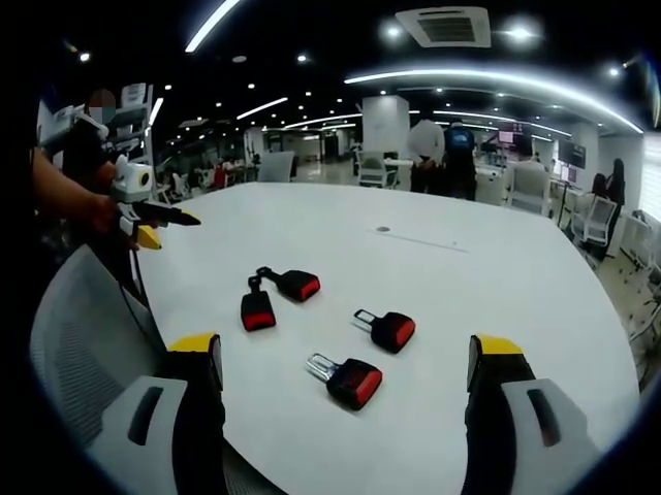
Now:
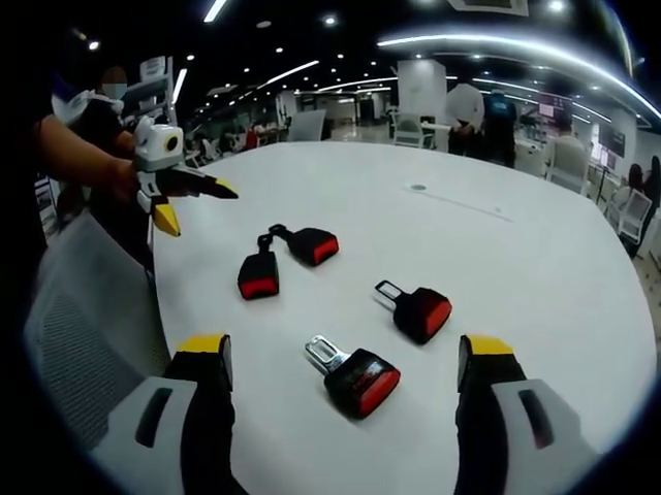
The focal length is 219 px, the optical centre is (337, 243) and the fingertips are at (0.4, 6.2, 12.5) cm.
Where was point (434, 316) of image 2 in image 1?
[402, 332]
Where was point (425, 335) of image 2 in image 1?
[396, 347]
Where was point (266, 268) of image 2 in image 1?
[263, 304]
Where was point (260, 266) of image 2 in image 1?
[257, 303]
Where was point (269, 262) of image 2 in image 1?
[263, 299]
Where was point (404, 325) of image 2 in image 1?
[379, 341]
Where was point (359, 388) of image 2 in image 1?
[354, 385]
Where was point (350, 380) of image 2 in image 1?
[345, 381]
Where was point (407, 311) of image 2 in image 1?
[381, 331]
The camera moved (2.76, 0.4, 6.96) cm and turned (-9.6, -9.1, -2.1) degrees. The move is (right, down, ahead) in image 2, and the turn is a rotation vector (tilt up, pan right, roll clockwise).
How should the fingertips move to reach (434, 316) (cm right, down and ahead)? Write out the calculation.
Match in image 1: (402, 332)
Lens distortion: too large to triangulate
Depth by eye ≈ 18.7 cm
Right of the camera ≈ 9.3 cm
Down from the camera ≈ 7.0 cm
Offset = (right, down, depth) − fingertips = (9.3, 7.0, 18.7) − (0.4, 6.2, 12.5) = (8.9, 0.8, 6.2) cm
Between the fingers? no
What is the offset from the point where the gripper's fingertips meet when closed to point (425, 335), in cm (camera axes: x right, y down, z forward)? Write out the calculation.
Match in image 1: (396, 347)
Lens distortion: too large to triangulate
Depth by eye ≈ 18.2 cm
Right of the camera ≈ 8.3 cm
Down from the camera ≈ 8.8 cm
Offset = (right, down, depth) − fingertips = (8.3, 8.8, 18.2) − (0.4, 6.2, 12.5) = (7.9, 2.6, 5.7) cm
Between the fingers? no
